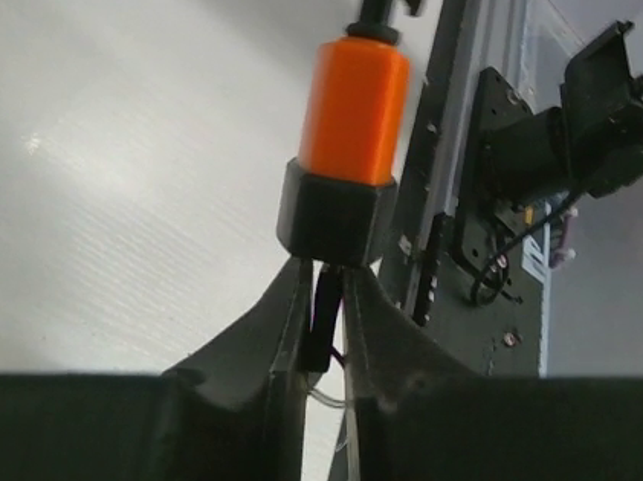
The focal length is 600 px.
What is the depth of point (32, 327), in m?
0.222
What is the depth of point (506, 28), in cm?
58.5
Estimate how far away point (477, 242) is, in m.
0.418
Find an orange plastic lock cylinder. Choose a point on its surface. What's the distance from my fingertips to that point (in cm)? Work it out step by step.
Where the fingertips would meet: at (324, 262), depth ≈ 14.9 cm
Orange plastic lock cylinder: at (355, 112), depth ≈ 10.9 cm
Ahead = object depth − fingertip depth = 10.9 − 14.9 = -4.0 cm
Right of the fingertips ≈ 0.7 cm
Down from the fingertips ≈ -3.2 cm
Straight-line distance = √(ahead² + right² + down²) = √((-4.0)² + 0.7² + (-3.2)²) = 5.2 cm
